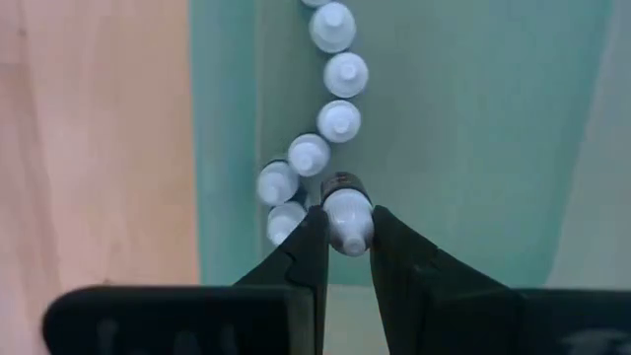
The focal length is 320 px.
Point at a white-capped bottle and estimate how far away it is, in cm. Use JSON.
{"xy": [347, 68], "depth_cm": 12.1}
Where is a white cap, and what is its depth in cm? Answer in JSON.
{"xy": [338, 116], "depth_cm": 12.6}
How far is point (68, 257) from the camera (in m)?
0.192
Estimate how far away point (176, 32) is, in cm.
15.9
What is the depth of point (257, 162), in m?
0.173
